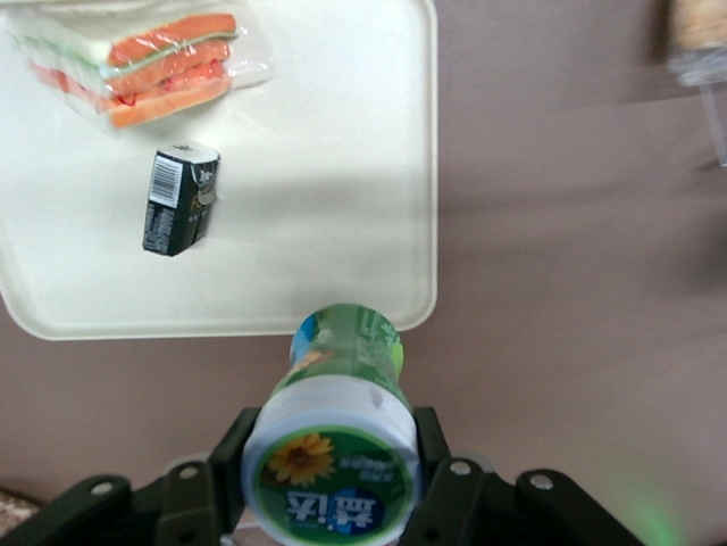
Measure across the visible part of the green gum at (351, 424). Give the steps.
Actual span ~ 4.5 cm
Opposite edges: (256, 424), (415, 424)
Apparent span = 415 - 256 = 159 px
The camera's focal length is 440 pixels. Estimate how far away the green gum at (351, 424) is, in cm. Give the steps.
Distance = focal length * actual span / apparent span = 440 * 4.5 / 159 = 12.5 cm
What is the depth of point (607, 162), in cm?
33.3
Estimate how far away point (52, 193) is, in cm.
35.8
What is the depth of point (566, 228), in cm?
35.4
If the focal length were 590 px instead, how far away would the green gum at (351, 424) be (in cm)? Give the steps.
Distance = focal length * actual span / apparent span = 590 * 4.5 / 159 = 16.7 cm
